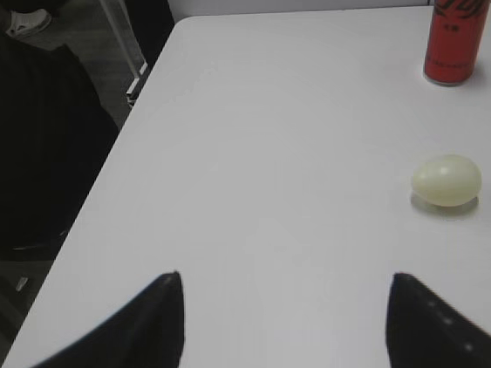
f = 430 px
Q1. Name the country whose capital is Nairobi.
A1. Kenya

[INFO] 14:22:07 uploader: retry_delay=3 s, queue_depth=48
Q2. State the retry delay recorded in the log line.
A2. 3 s

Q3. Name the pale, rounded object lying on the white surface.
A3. An egg-like object

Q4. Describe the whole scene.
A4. A mostly bare white tabletop fills the view, with a pale egg-shaped object near the right side and a red cylindrical object, partly cut off, at the upper right. Two dark gripper fingertips show at the bottom edge. Dark fabric and a bit of floor are visible beyond the table on the left.

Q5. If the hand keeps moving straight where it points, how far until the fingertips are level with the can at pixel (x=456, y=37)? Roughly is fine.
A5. The approach depth from the fingertips to the can at pixel (x=456, y=37) is about 37 cm.

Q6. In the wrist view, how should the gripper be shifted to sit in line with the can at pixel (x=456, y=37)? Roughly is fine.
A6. Aiming the tool tip at the can at pixel (x=456, y=37) without moving forward requires 18 cm to the right and 6 cm up.

